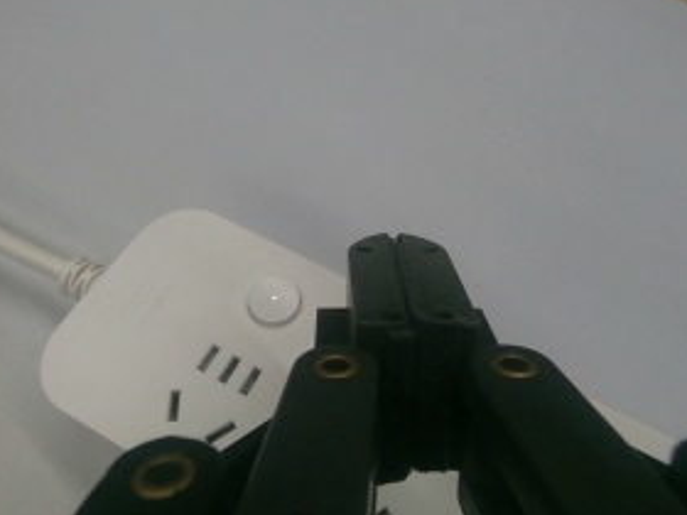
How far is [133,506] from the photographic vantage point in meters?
0.05

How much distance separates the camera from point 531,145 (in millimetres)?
226

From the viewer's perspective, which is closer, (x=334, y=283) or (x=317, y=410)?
(x=317, y=410)

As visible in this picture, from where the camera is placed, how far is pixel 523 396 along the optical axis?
6.6cm

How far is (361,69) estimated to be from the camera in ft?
0.78

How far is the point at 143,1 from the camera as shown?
25.0 cm

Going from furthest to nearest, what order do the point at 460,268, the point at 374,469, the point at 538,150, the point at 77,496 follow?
the point at 538,150
the point at 460,268
the point at 77,496
the point at 374,469

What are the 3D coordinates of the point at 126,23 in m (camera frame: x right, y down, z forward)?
(-0.100, -0.108, 0.241)

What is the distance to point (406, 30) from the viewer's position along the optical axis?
25.4 cm

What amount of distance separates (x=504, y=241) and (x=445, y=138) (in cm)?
5.2

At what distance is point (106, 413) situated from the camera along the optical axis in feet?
0.42

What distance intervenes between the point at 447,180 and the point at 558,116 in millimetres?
66

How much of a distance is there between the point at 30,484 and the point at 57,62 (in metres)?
0.17

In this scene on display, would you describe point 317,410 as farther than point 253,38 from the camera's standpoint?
No

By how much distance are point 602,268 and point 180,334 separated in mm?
152

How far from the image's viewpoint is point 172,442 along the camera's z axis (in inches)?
2.44

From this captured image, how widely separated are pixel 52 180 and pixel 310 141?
99 millimetres

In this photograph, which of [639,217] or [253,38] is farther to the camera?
[253,38]

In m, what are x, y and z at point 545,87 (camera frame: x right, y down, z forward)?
(0.093, -0.078, 0.243)

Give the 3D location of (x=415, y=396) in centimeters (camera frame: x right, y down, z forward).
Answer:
(1.1, 2.0, 7.9)

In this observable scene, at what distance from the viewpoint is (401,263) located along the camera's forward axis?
0.10m

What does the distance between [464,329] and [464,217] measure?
5.21 inches

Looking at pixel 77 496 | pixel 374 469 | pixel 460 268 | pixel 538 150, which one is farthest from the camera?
pixel 538 150
